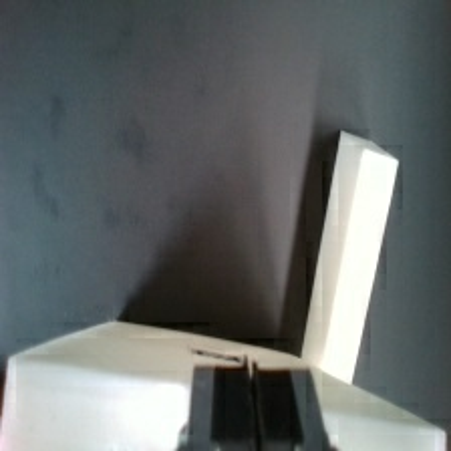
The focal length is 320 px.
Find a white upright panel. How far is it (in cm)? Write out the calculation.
Pixel: (353, 252)
Opposite edges: (319, 252), (376, 262)
Span in pixels = sqrt((376 - 319)^2 + (262 - 252)^2) = 58 px
True span ≈ 3.5 cm
Depth = focal length * true span / span in pixels = 320 * 3.5 / 58 = 19.3 cm
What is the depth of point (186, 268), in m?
0.207
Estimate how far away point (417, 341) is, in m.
0.231
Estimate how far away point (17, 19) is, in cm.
17.3
